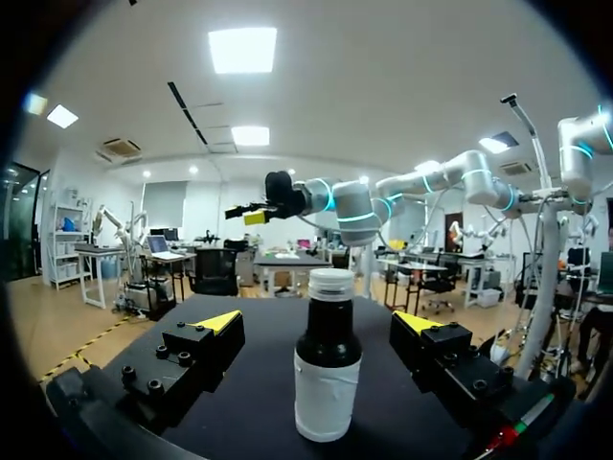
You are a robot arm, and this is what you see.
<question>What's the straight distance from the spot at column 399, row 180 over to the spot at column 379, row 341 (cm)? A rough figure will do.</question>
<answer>It comes to 56 centimeters.</answer>
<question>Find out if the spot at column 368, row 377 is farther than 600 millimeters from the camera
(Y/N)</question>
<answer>N</answer>
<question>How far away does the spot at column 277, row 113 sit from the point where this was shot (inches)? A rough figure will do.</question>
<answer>Its depth is about 69 inches.</answer>
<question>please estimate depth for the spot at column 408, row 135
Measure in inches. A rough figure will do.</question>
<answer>Approximately 79 inches.</answer>
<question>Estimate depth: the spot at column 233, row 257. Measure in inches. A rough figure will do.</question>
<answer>Close to 69 inches.</answer>
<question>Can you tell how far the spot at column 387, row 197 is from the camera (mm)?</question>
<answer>It's roughly 709 millimeters from the lens.</answer>
